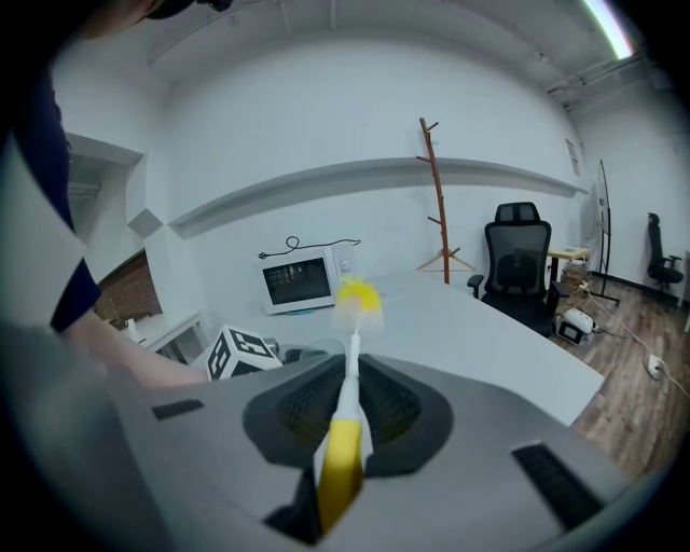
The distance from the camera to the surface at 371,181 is 100.7cm.
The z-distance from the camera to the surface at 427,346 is 35.1cm.
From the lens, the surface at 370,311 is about 16.3cm away.
